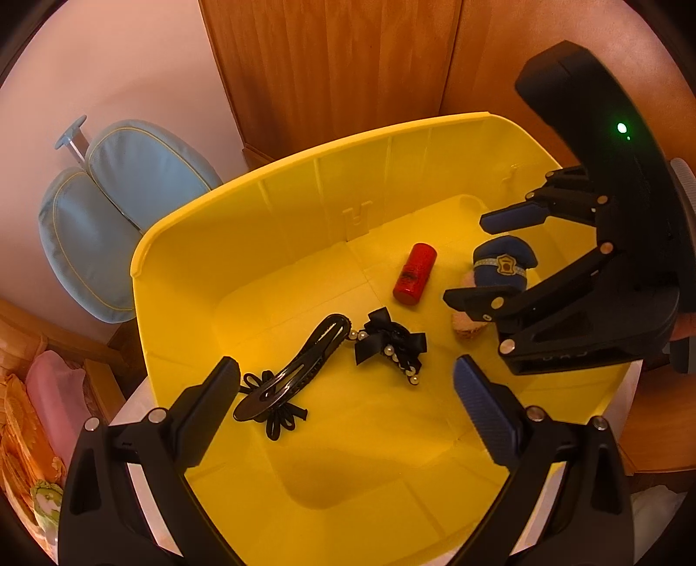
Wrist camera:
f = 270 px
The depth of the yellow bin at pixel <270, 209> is 7 inches.
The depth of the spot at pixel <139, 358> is 36 inches.
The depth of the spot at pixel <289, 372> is 7 inches.
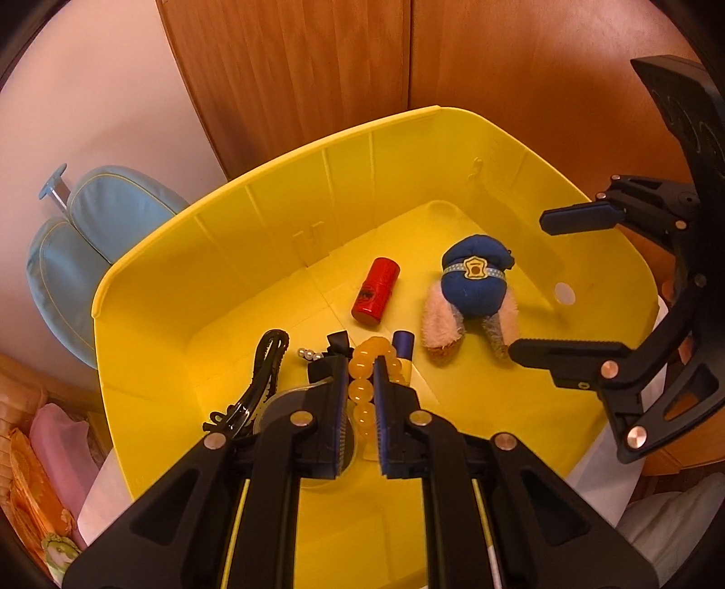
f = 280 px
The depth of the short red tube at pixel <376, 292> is 8 inches.
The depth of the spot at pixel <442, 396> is 8 inches.
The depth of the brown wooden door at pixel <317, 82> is 14 inches.
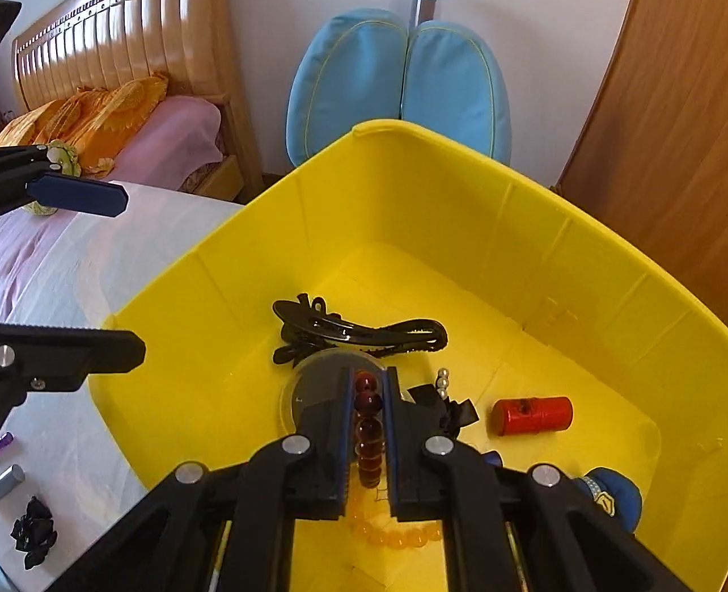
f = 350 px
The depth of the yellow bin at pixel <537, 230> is 7 inches.
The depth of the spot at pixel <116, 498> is 7 inches.
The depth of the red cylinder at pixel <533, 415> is 8 inches.
